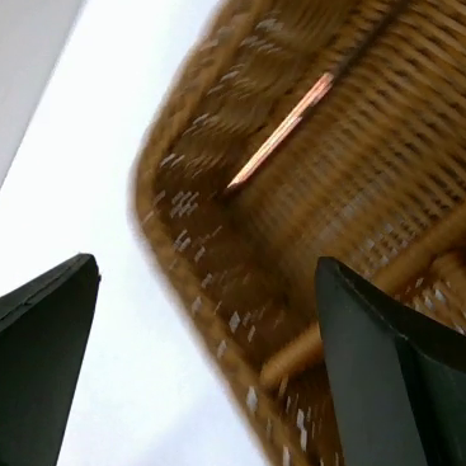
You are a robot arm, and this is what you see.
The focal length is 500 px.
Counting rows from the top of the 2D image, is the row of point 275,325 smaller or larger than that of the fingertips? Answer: The row number is larger for point 275,325.
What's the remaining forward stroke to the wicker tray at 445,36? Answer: It's 10.1 centimetres.
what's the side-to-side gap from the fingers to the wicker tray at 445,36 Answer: Estimate: 9.5 centimetres right.
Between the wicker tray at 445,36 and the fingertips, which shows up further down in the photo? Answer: In the photo, the fingertips appear further down.
